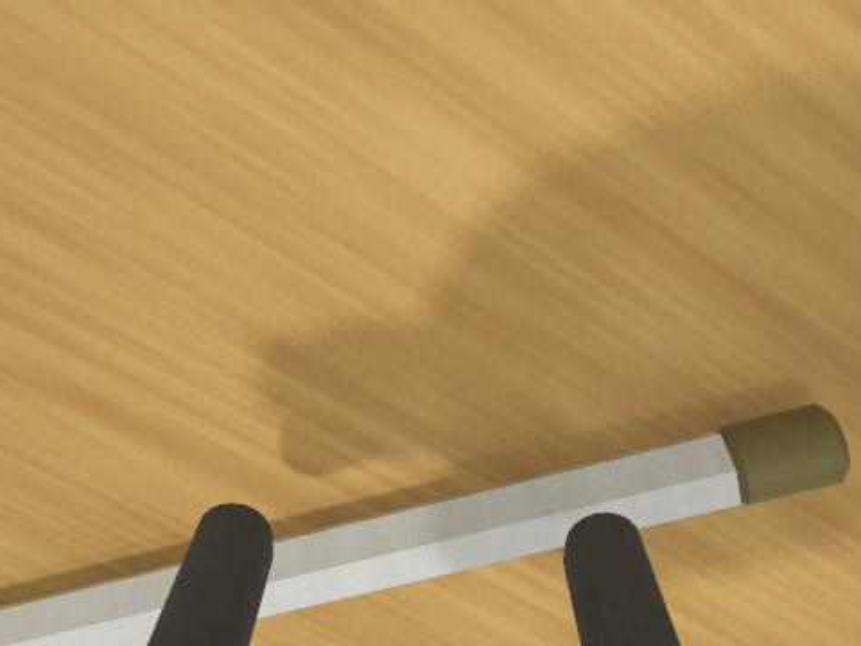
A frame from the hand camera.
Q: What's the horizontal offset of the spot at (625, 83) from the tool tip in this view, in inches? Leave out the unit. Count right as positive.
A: 0.8
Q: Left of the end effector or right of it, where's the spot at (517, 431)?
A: right
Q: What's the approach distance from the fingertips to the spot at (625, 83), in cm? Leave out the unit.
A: 1.5
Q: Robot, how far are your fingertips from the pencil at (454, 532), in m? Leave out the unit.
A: 0.010
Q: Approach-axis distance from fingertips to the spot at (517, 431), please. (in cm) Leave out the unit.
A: 1.6
